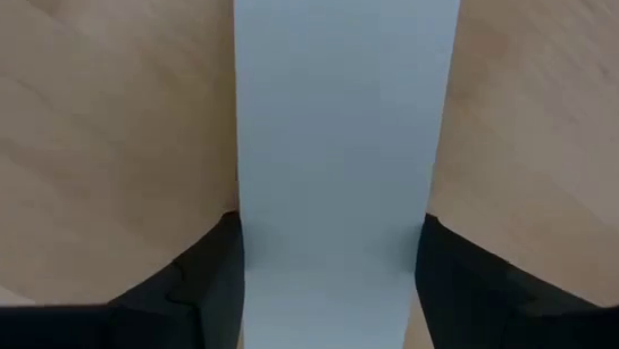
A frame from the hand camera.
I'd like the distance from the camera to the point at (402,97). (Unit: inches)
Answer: About 3.5 in.
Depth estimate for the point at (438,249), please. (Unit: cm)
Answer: The depth is 8.6 cm.
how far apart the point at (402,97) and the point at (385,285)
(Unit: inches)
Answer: That's roughly 2.1 in.
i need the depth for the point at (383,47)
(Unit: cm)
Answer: Looks like 8.6 cm.
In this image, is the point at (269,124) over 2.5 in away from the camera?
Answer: yes
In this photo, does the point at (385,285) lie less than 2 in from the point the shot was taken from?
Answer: no
